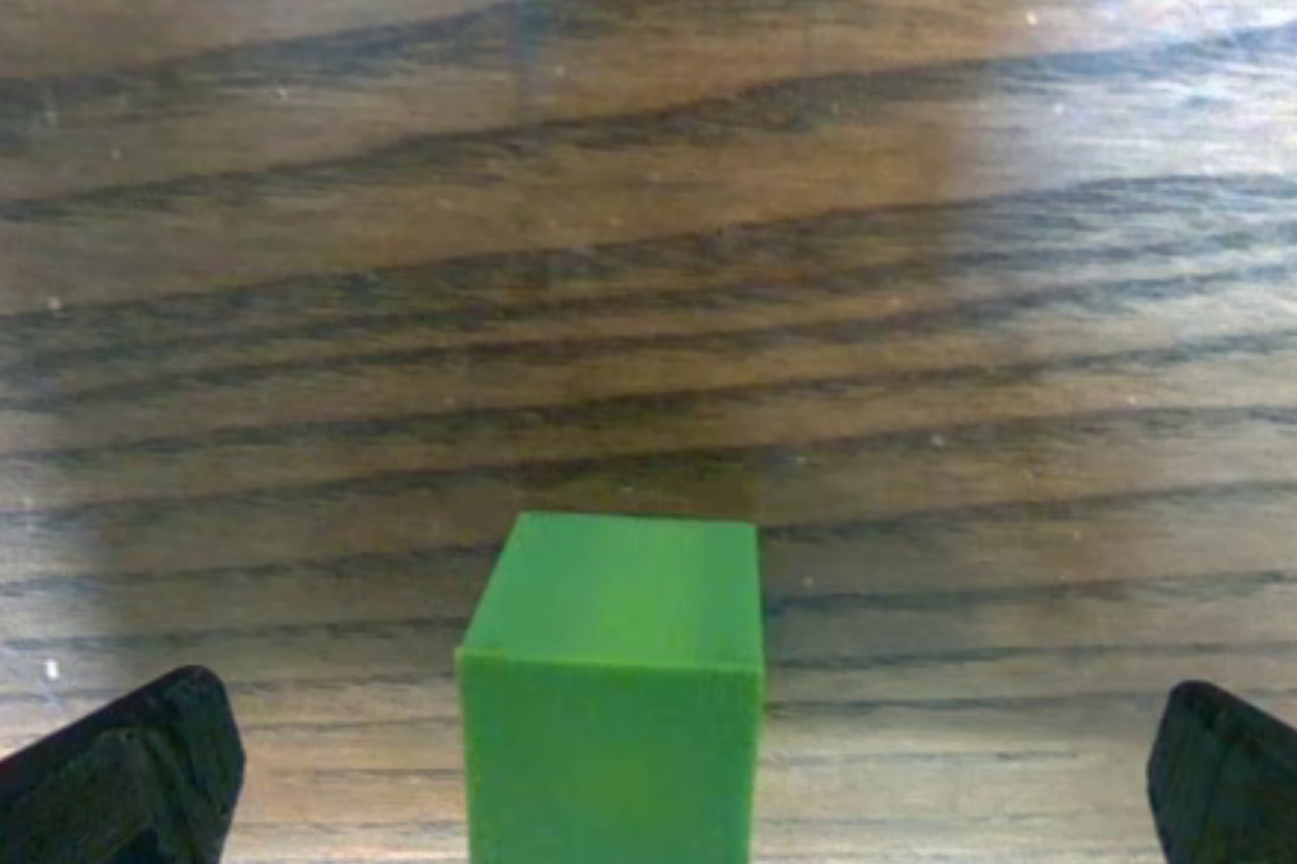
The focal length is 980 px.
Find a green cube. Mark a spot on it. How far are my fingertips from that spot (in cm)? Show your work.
Where the fingertips would meet: pixel (692, 730), depth ≈ 9.9 cm
Green cube: pixel (612, 737), depth ≈ 8.1 cm
Forward = object depth − fingertip depth = 8.1 − 9.9 = -1.8 cm
Right of the fingertips ≈ -0.7 cm
Down from the fingertips ≈ -0.5 cm
Straight-line distance = √(forward² + right² + down²) = √((-1.8)² + (-0.7)² + (-0.5)²) = 2.0 cm
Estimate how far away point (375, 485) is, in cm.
10.5
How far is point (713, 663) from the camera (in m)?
0.08
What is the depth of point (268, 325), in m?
0.10
